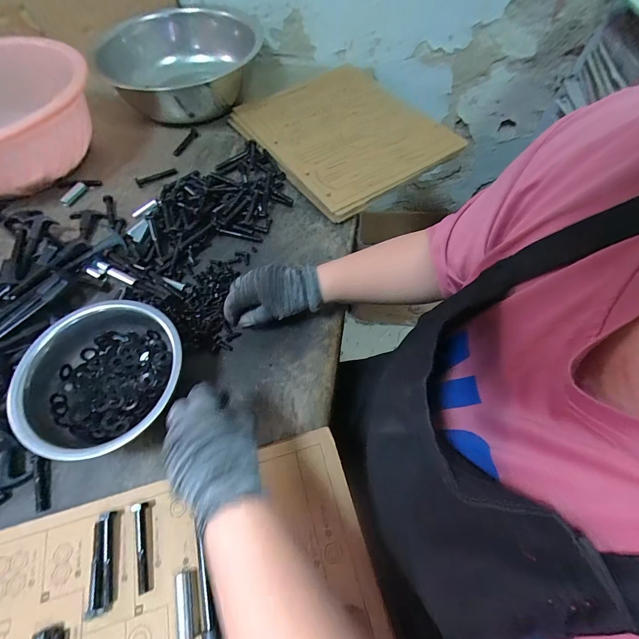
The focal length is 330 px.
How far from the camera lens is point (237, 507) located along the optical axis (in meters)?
0.235

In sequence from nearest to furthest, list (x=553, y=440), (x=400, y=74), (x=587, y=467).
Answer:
(x=587, y=467) < (x=553, y=440) < (x=400, y=74)

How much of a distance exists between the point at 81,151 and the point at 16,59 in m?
0.166

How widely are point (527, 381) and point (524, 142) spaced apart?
1.080 metres

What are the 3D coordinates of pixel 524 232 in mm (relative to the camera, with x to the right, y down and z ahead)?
(138, -58, 221)

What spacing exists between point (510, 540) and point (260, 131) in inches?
29.27

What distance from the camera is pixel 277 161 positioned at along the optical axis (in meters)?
0.627

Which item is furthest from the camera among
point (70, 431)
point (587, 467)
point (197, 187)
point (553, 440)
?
point (197, 187)

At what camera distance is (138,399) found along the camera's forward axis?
395mm

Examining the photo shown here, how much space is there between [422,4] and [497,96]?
0.304m

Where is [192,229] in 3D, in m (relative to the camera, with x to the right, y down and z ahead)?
(-0.202, -0.144, 0.521)

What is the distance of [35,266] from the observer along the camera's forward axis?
18.82 inches

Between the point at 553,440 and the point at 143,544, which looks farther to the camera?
the point at 143,544

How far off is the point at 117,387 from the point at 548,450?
43.6 cm

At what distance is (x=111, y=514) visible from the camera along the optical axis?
0.334 metres

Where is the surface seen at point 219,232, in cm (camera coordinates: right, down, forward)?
(-16.4, -14.3, 53.9)

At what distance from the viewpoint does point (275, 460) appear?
35.8 centimetres

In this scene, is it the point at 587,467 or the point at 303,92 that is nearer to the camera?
the point at 587,467

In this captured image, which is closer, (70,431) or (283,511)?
(283,511)

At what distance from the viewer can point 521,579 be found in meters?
0.152

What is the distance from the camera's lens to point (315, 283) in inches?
16.05

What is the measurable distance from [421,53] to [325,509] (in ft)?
3.331

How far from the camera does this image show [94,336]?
425 mm
